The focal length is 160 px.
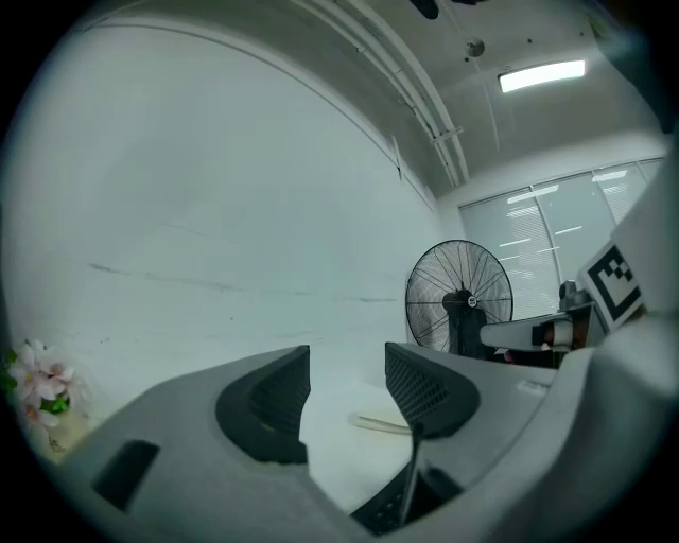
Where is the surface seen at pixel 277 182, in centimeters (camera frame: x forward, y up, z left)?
(41.6, 25.3, 19.0)

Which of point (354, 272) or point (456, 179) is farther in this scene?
point (456, 179)

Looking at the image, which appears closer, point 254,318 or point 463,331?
point 254,318

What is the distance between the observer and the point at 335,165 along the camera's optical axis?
61.6 cm

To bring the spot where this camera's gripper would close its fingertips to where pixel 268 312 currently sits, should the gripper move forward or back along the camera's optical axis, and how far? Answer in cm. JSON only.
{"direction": "forward", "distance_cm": 24.1}

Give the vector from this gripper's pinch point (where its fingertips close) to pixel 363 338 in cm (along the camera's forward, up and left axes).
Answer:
(44.5, -20.1, -6.7)

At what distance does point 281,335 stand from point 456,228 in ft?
8.064

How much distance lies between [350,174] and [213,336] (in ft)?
2.537

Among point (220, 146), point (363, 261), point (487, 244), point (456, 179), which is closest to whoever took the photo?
point (220, 146)

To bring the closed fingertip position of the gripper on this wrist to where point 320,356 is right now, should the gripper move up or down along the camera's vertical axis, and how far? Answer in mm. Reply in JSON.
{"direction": "down", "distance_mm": 197}

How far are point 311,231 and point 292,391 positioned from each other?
450 mm

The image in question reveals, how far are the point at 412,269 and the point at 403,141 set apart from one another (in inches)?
70.28

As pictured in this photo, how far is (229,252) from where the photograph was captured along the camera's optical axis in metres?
0.310

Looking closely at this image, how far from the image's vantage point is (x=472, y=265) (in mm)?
853

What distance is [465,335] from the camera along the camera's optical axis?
2.729 ft

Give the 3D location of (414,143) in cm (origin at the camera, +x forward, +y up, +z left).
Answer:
(178.7, 175.6, -99.6)

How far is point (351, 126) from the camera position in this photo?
801mm

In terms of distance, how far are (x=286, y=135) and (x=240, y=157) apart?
22.6 centimetres

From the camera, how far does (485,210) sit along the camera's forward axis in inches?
66.27

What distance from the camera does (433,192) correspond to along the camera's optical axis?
216.4 cm

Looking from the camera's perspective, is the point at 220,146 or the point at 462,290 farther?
the point at 462,290

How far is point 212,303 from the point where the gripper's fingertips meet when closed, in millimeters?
316

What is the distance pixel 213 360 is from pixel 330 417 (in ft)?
1.250

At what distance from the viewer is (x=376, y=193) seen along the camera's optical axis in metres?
0.813

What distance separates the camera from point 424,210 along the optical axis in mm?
1507

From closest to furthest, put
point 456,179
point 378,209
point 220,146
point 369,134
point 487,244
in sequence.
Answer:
point 220,146 < point 378,209 < point 369,134 < point 487,244 < point 456,179

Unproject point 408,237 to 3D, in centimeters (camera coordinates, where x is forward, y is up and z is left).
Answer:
(102.5, 21.9, -44.6)
